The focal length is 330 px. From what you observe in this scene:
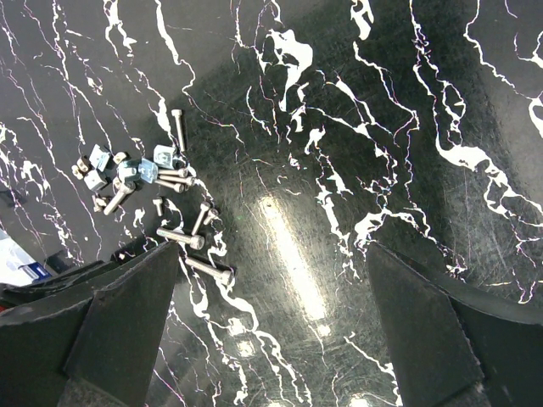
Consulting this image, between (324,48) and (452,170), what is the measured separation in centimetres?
12.3

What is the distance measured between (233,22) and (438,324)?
0.249m

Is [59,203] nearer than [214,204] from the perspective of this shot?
No

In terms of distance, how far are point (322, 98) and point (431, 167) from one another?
0.091m

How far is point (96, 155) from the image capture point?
12.44 inches

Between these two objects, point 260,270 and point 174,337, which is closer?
point 260,270

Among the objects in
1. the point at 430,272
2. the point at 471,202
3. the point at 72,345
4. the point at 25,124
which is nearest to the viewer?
the point at 72,345

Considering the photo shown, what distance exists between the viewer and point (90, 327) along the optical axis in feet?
0.262

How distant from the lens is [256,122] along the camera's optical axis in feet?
0.865

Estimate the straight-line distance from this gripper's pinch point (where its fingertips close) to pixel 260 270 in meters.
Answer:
0.150

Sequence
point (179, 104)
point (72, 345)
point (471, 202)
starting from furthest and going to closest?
point (179, 104) > point (471, 202) > point (72, 345)

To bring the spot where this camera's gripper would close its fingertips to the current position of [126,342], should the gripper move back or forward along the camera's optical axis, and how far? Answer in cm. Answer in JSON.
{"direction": "back", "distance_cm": 5.0}

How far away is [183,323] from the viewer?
1.115ft

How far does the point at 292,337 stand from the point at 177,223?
14.9 cm

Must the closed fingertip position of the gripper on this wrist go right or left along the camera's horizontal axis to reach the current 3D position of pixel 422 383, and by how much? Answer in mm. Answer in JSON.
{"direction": "right", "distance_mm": 44}

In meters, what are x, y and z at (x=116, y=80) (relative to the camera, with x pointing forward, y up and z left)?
(0.297, 0.114, 0.143)

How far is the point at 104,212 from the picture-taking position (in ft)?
1.081

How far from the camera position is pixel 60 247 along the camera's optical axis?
0.374m

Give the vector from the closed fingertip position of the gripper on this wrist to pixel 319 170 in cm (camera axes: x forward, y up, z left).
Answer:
(10.7, 4.7, -3.6)

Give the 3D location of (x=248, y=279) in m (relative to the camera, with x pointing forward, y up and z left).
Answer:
(0.301, -0.065, 0.024)

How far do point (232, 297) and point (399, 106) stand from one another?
0.215m

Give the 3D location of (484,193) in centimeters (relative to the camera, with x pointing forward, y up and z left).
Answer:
(22.3, 0.9, -14.2)

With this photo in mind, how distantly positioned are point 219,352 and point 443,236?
0.237 m

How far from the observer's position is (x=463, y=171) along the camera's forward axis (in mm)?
224

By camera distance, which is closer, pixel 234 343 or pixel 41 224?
pixel 234 343

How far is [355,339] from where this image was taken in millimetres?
280

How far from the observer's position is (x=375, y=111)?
0.233m
